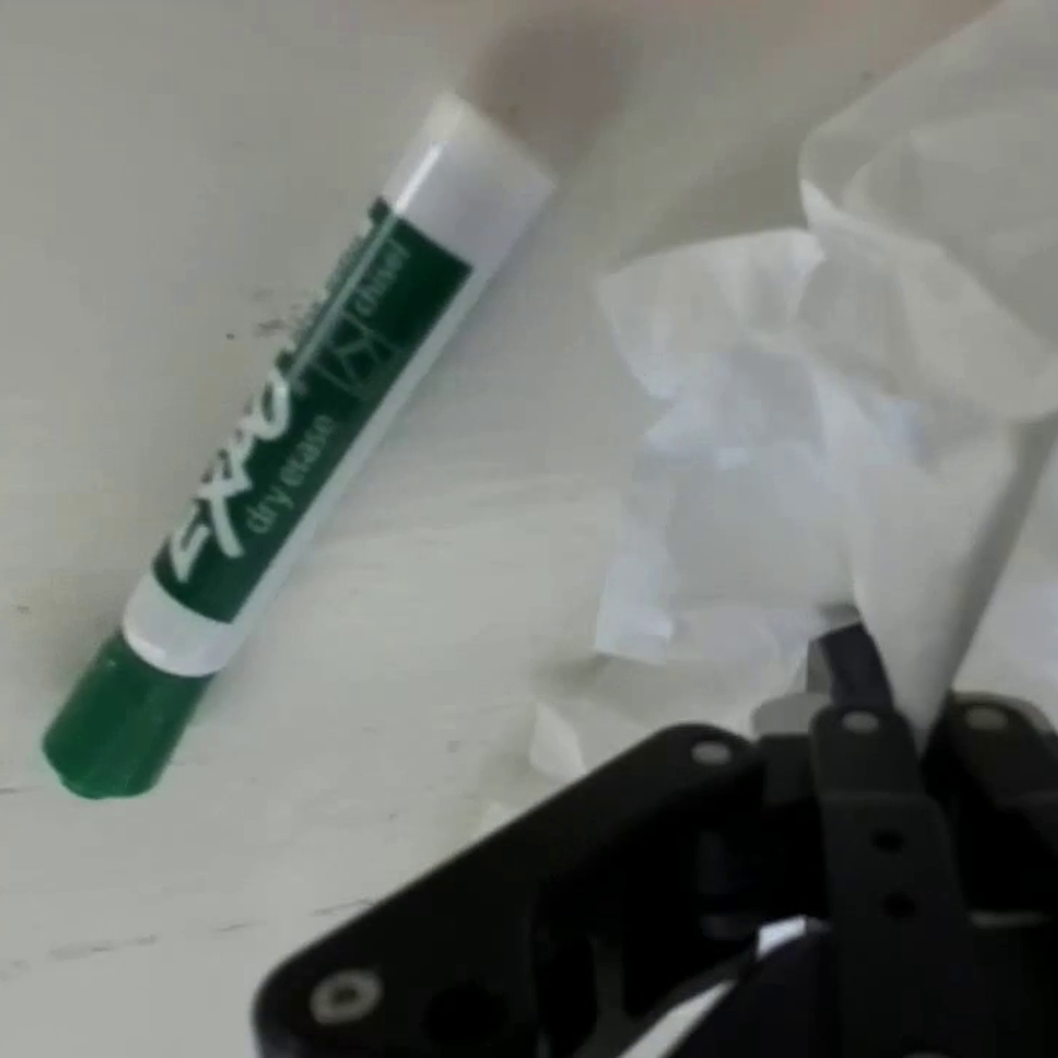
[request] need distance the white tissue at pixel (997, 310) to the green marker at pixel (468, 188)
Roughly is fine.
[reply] I'd say 0.07 m.
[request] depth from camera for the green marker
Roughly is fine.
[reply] 0.14 m, roughly.
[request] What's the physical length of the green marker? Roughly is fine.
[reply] Roughly 0.12 m.
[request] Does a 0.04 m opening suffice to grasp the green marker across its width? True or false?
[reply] True
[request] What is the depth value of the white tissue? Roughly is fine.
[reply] 0.14 m or so.
